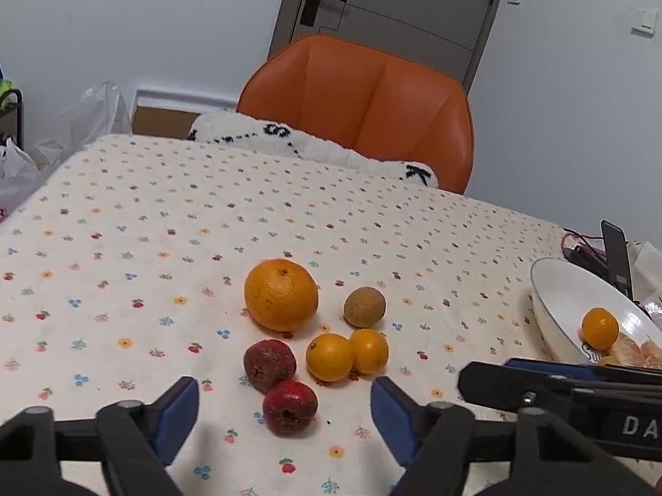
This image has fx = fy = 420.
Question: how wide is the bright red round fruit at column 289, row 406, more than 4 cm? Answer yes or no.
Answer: no

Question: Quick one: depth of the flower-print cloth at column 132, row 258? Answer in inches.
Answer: 10.5 in

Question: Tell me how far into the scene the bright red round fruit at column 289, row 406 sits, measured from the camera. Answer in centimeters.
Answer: 18.0 cm

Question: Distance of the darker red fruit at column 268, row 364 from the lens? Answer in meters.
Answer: 0.196 m

